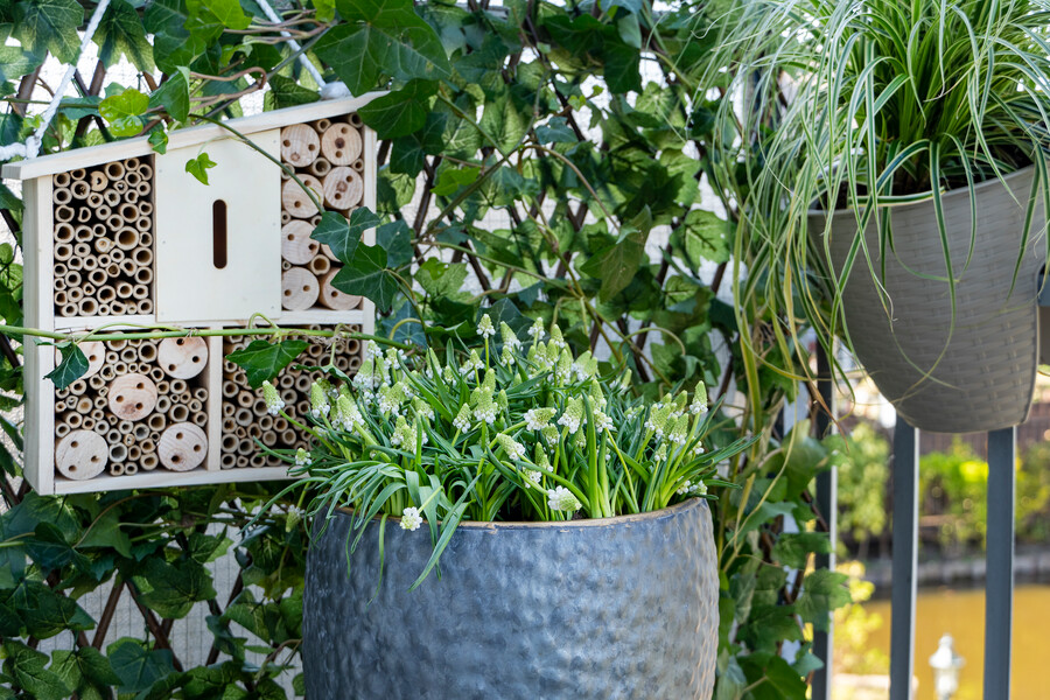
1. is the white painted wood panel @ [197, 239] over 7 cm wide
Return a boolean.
true
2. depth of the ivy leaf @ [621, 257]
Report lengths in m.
about 1.21 m
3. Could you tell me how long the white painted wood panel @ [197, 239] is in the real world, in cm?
about 14 cm
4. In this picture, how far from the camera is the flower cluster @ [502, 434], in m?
about 0.92 m
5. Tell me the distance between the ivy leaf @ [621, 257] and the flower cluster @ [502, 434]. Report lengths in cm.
about 33 cm
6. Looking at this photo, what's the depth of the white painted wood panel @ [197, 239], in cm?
about 110 cm
